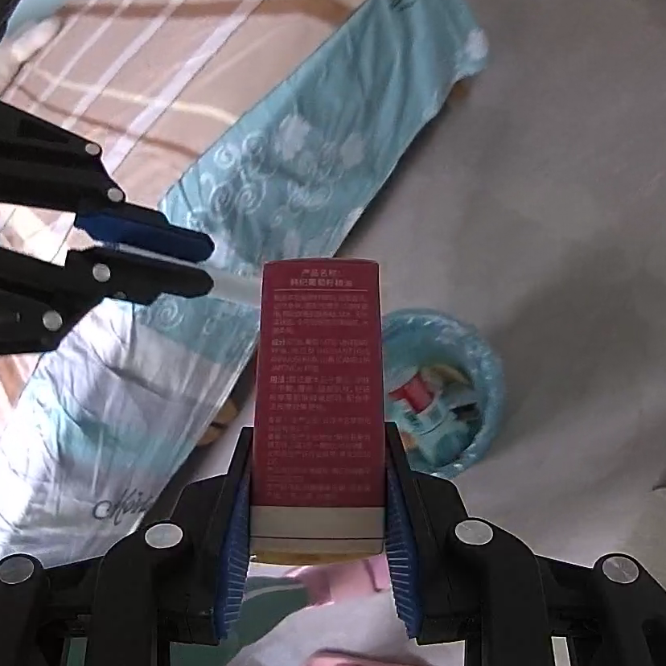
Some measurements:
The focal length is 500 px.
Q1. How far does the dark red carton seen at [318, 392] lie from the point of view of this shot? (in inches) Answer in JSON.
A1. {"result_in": 3.8}

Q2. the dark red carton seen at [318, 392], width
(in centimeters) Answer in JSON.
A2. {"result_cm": 2.6}

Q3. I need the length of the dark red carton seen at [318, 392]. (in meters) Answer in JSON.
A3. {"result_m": 0.064}

